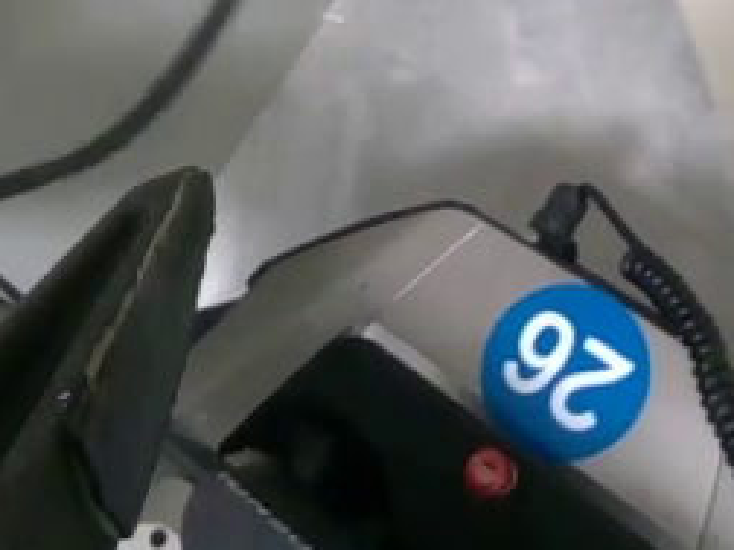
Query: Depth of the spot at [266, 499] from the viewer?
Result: 21.9in
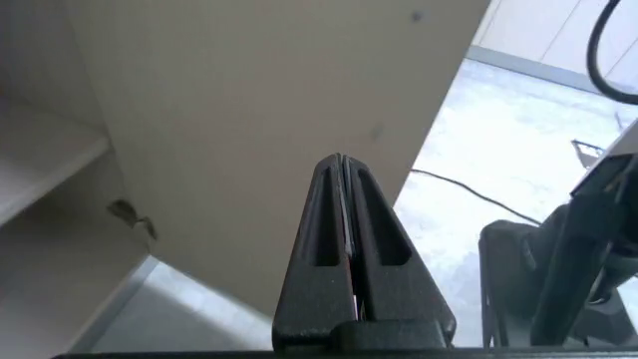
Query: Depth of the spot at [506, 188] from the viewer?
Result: 46.4in
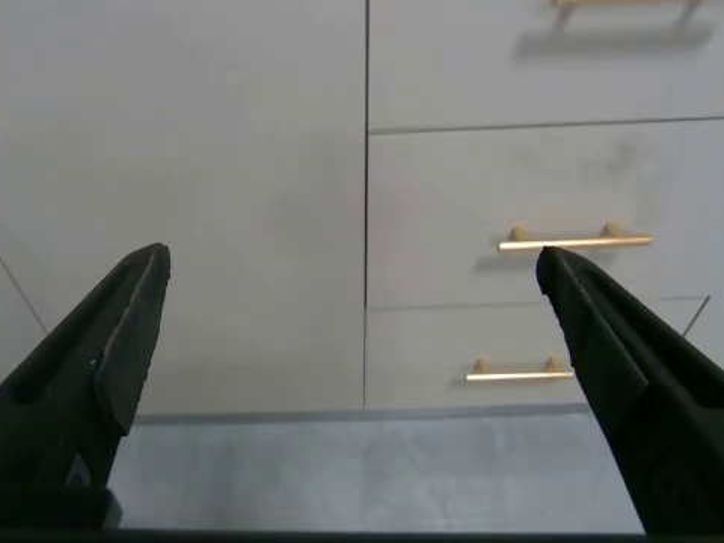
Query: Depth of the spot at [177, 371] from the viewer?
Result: 24.9in
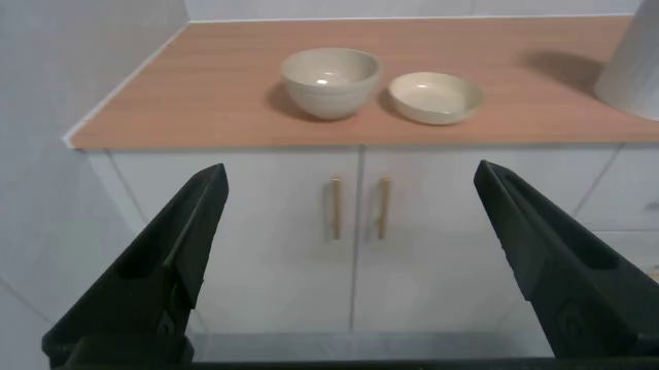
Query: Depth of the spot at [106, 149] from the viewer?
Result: 19.0in
